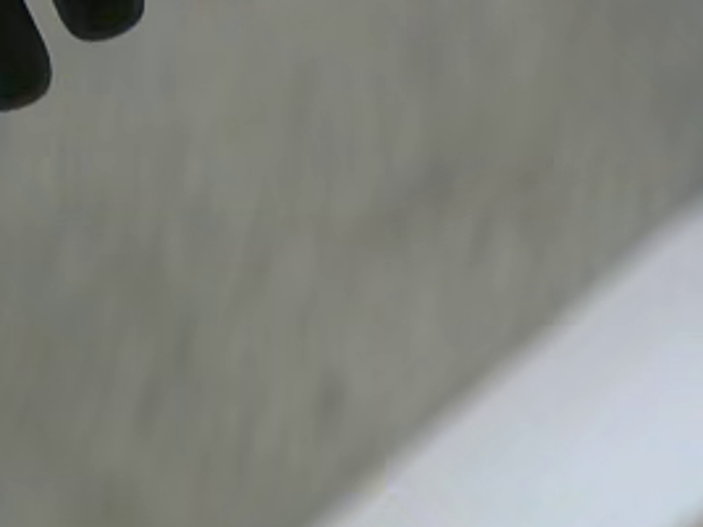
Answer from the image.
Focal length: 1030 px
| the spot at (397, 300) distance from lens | 32.5 inches |
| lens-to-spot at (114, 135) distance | 28.9 inches |
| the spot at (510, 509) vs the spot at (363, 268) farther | the spot at (363, 268) |
